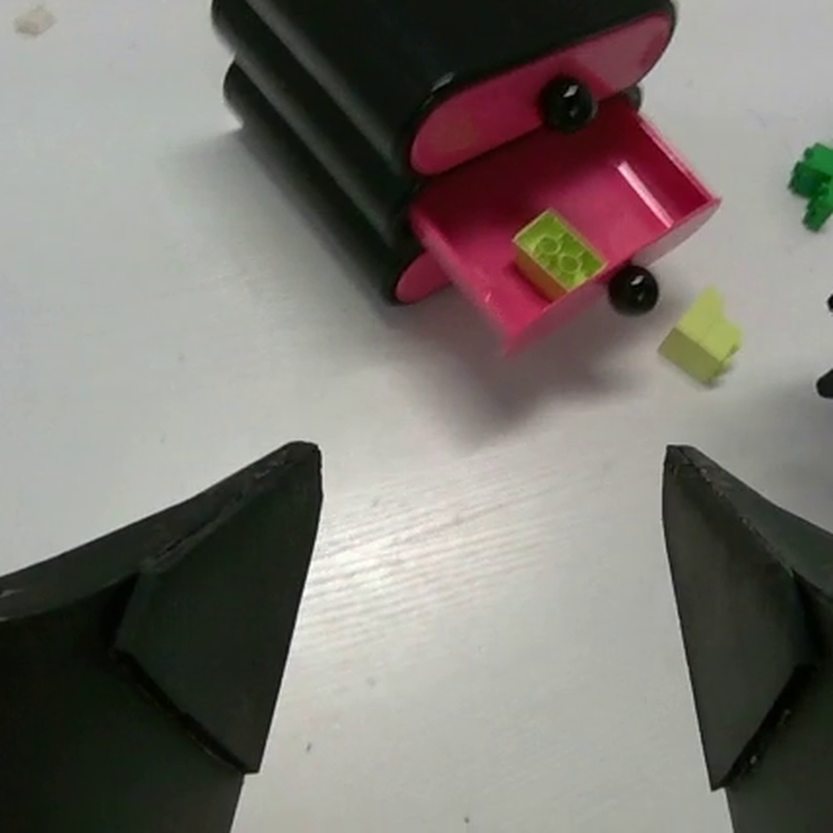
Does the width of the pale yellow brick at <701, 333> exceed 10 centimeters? no
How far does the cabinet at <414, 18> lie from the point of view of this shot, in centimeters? Its depth is about 35.9 centimeters.
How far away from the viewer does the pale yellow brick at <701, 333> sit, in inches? 19.6 inches, roughly.
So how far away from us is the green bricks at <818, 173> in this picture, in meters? That's 0.602 meters.
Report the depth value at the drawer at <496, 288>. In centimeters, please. The depth is 43.6 centimeters.
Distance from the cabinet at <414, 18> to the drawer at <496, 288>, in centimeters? Somewhere around 14.7 centimeters.
